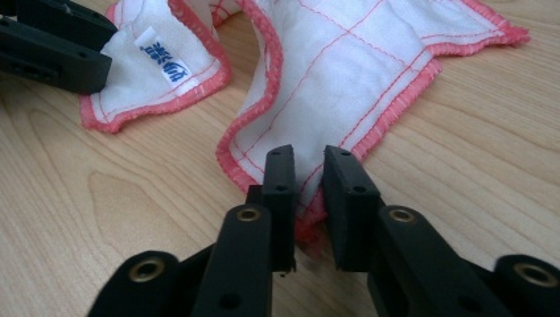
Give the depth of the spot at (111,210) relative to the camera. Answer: ~11.5 cm
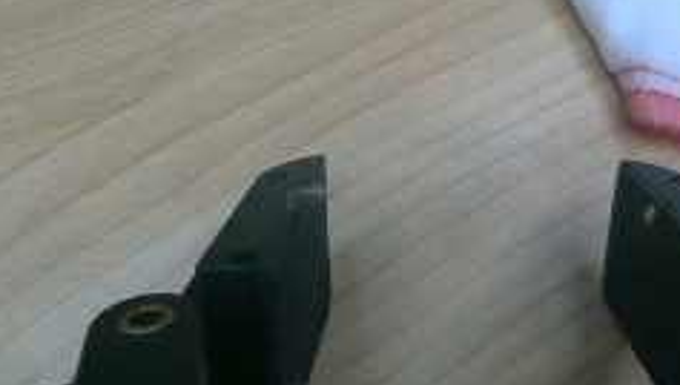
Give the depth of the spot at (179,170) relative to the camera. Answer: ~12.4 cm
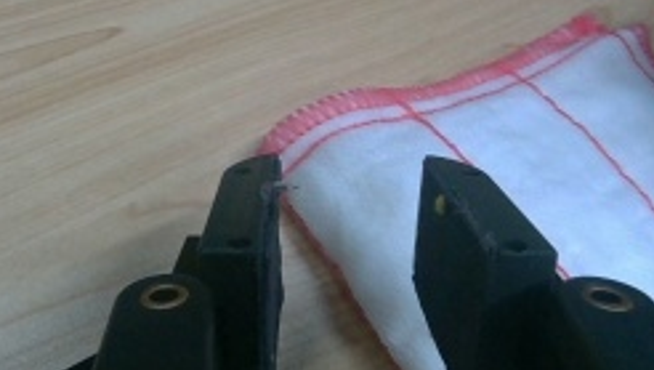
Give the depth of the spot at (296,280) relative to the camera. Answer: ~13.2 cm
